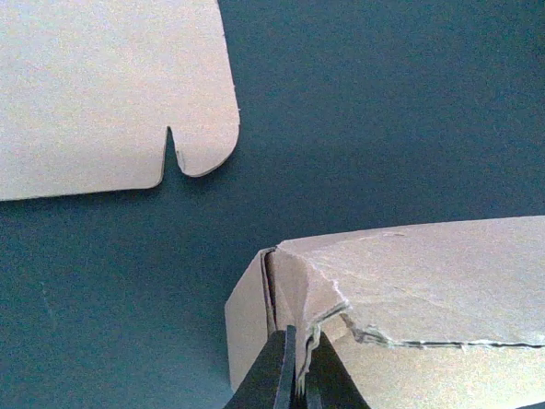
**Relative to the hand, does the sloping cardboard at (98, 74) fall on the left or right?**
left

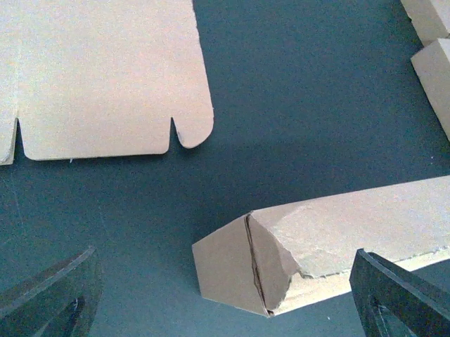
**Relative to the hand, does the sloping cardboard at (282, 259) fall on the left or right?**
right

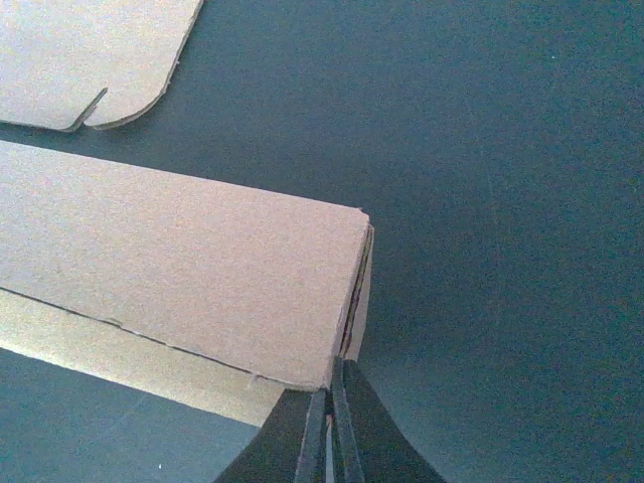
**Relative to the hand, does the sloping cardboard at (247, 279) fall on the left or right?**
left

